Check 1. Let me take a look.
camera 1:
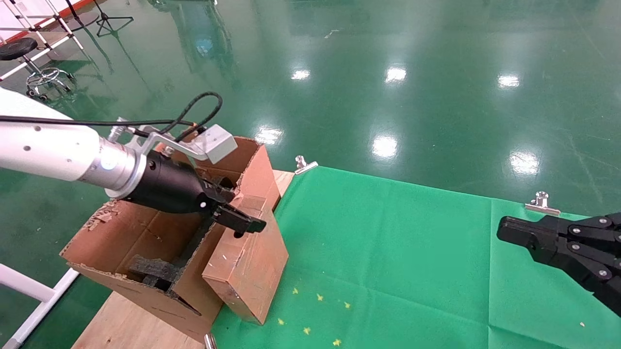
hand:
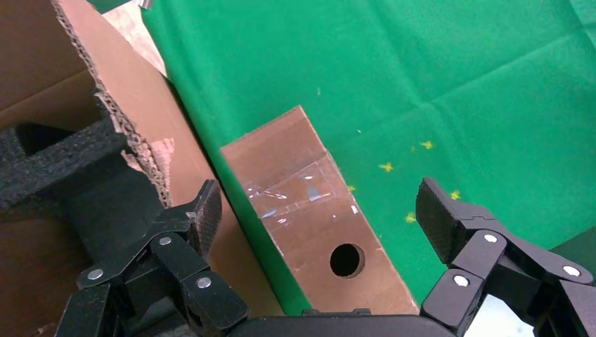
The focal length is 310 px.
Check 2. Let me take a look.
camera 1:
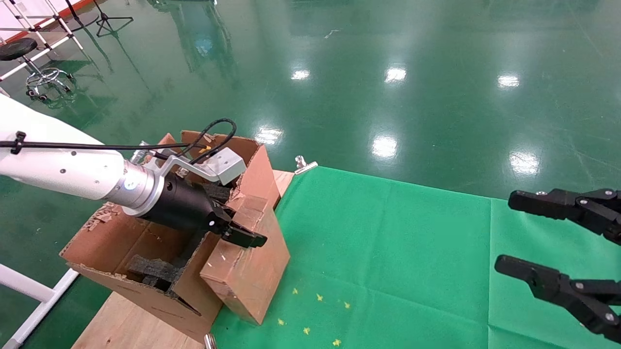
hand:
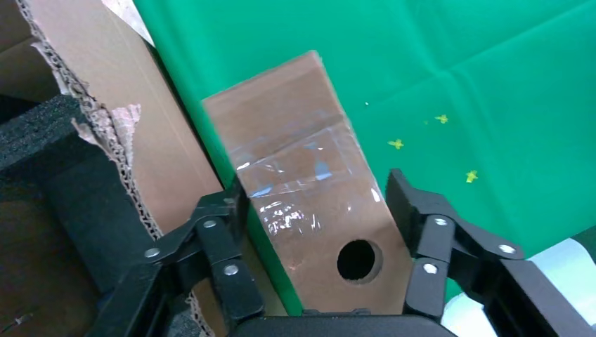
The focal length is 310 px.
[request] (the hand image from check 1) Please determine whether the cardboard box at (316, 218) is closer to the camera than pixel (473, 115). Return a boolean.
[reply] True
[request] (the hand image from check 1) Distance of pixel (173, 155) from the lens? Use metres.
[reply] 0.251 meters.
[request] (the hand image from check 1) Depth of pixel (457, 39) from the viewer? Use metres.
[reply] 0.425 meters.
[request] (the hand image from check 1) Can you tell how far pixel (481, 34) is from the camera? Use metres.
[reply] 0.428 meters.
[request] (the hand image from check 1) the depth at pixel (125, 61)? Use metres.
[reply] 0.266 meters.
